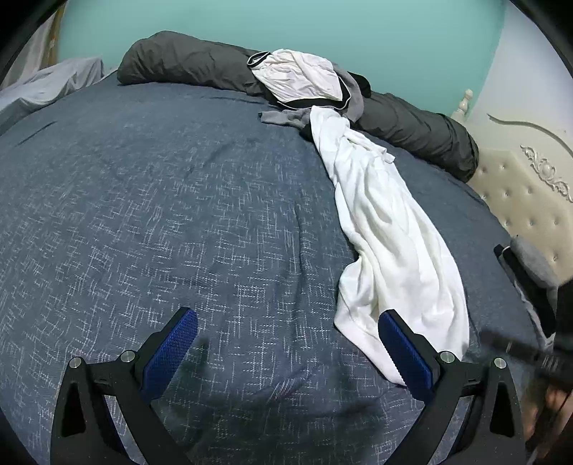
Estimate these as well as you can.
- Pick the farther one: the spot at (x=259, y=288) or the spot at (x=262, y=333). Reply in plain English.
- The more distant is the spot at (x=259, y=288).
- Distance of the spot at (x=221, y=345) from the lens? Reply in plain English.
- It's about 14.0 cm away.
- Is it the spot at (x=220, y=422) or the spot at (x=164, y=258) that's closer to the camera? Reply in plain English.
- Closer: the spot at (x=220, y=422)
